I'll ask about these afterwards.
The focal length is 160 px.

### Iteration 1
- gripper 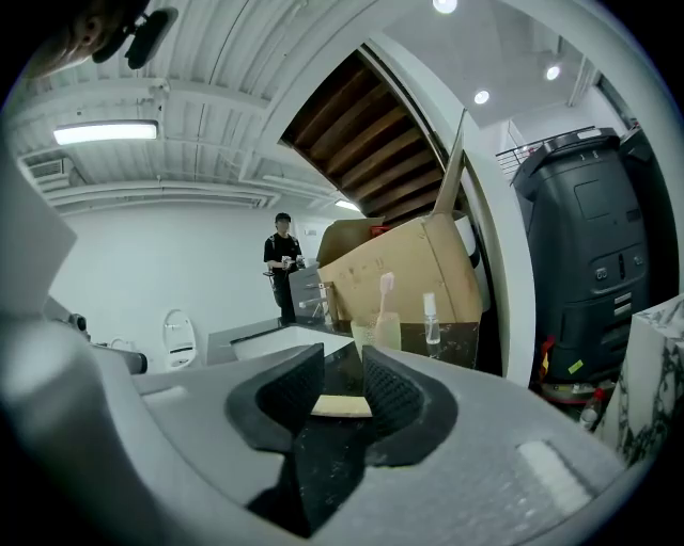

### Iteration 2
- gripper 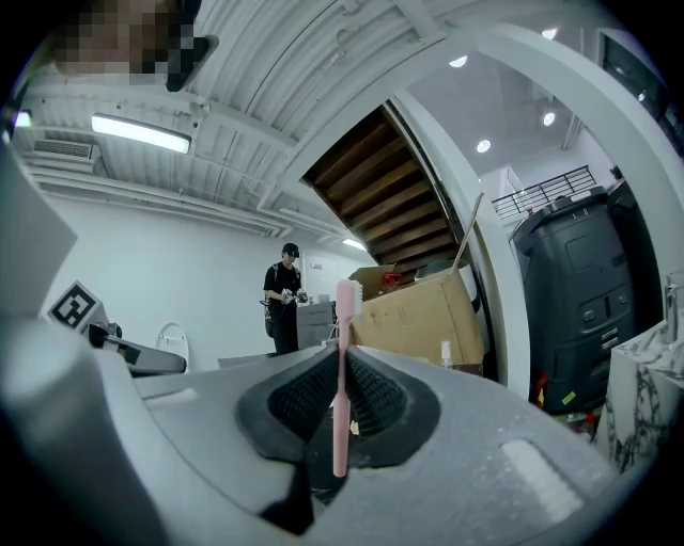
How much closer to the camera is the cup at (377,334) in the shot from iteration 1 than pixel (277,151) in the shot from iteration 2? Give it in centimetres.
133 centimetres

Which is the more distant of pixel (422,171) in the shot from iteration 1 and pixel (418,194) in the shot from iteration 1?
pixel (418,194) in the shot from iteration 1

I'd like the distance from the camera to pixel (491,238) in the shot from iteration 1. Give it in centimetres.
46 centimetres

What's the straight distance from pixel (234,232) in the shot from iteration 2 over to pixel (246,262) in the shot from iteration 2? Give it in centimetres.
54 centimetres

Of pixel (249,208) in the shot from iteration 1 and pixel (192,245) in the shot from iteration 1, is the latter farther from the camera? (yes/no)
no

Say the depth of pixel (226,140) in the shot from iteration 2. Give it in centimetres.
122 centimetres

